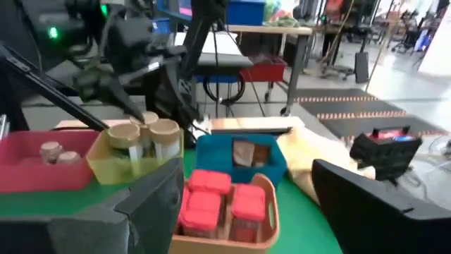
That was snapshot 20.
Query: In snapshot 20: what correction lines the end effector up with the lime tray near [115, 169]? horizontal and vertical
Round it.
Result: left 0.24 meters, then down 0.18 meters
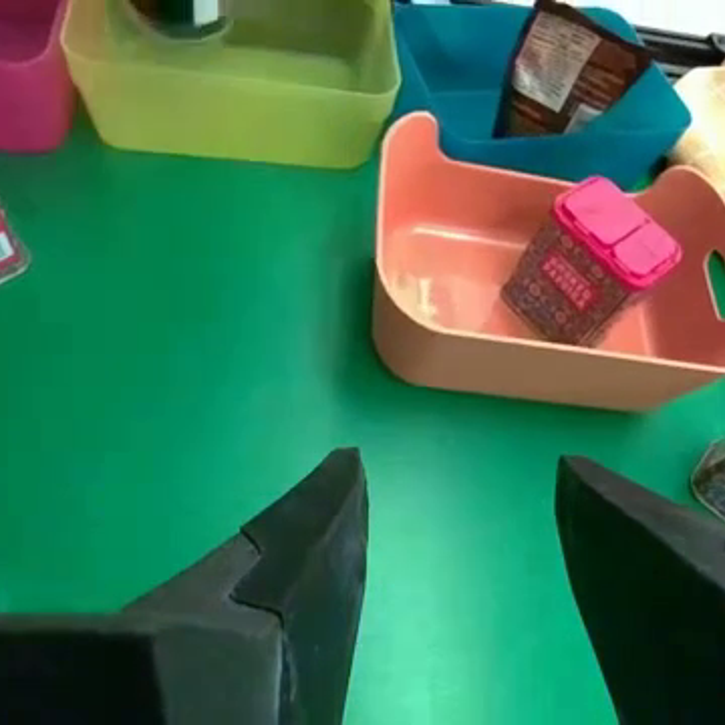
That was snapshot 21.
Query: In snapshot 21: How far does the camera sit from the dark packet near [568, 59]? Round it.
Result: 0.41 meters
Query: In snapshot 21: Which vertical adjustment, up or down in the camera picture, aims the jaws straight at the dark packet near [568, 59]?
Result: up
